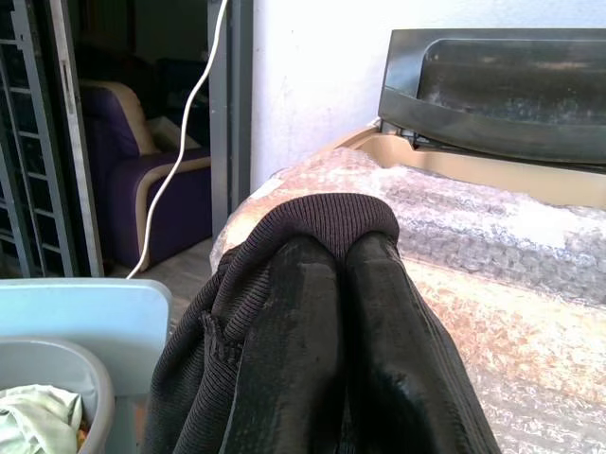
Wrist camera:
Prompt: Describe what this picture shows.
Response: A black gripper holds a dark garment by its ribbed edge in front of a surface covered in clear bubble wrap, with a light blue tub and a grey container to the left and a purple and beige armchair seen through a doorway.

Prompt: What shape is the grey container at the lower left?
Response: Round

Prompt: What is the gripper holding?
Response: A dark piece of clothing with a ribbed edge

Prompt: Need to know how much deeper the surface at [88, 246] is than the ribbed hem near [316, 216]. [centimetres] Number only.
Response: 136.6

